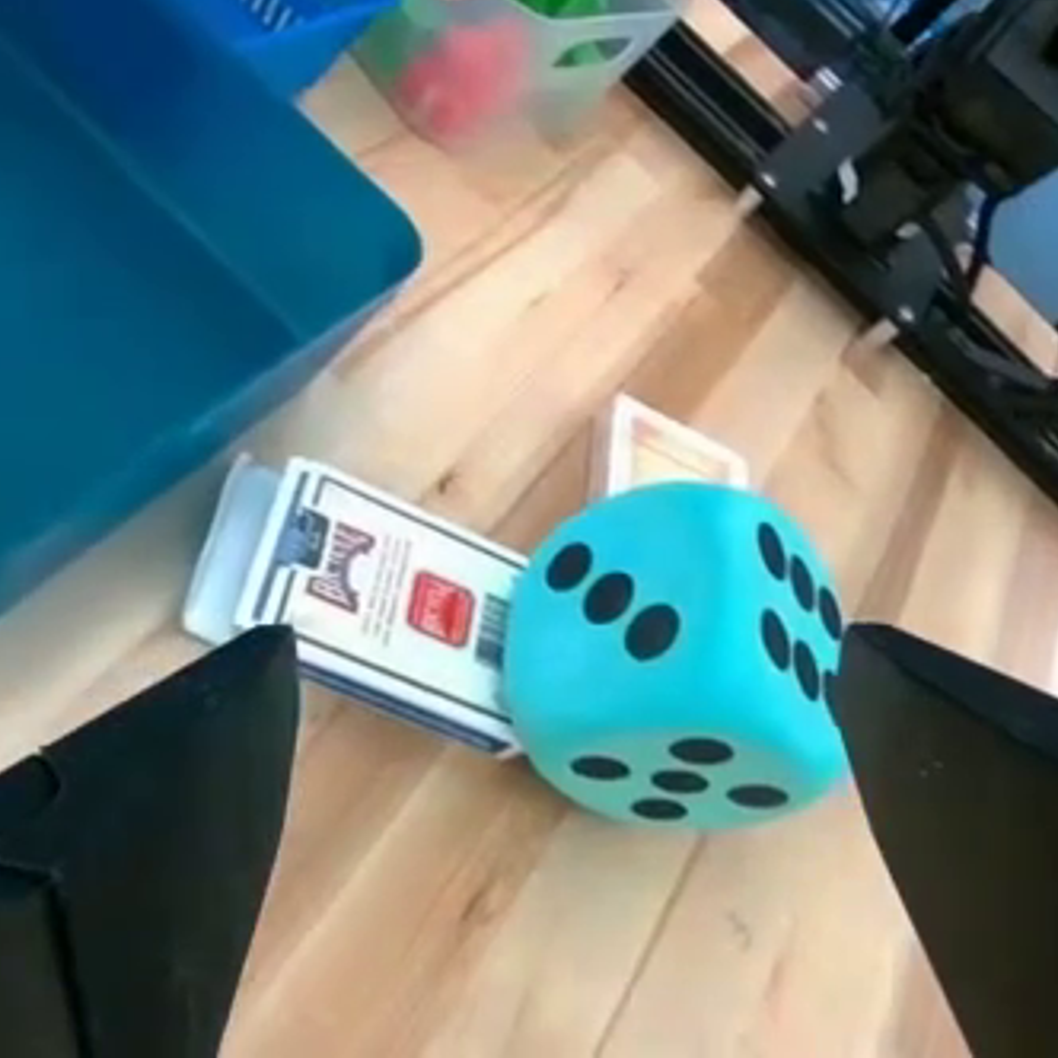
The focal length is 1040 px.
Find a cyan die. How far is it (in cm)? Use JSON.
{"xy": [677, 651], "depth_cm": 27.0}
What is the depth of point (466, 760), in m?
0.32
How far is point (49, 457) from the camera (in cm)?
30.3
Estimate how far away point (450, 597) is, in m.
0.33
